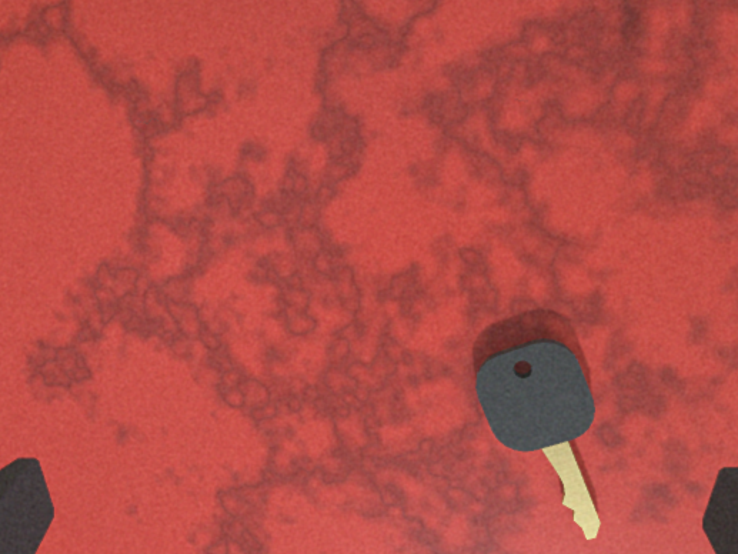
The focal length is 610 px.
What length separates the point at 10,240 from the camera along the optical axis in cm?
15.9

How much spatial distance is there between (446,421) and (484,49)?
3.23 inches

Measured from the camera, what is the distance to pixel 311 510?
0.501 ft

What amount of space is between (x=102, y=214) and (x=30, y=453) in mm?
72

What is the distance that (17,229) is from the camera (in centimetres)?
15.8

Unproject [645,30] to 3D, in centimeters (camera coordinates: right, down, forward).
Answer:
(5.4, -4.8, 12.1)

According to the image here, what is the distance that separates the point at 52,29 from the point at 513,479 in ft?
0.503

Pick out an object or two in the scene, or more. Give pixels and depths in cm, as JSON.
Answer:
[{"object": "key", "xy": [543, 413], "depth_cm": 13.3}]

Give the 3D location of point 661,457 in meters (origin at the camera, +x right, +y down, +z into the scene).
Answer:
(0.063, 0.039, 0.133)

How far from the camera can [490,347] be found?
137mm

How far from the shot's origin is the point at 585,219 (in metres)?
0.129

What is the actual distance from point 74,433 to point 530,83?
0.475 feet

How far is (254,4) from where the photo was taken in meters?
0.137

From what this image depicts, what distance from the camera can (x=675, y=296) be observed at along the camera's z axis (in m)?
0.128

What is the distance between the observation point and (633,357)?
5.16 inches
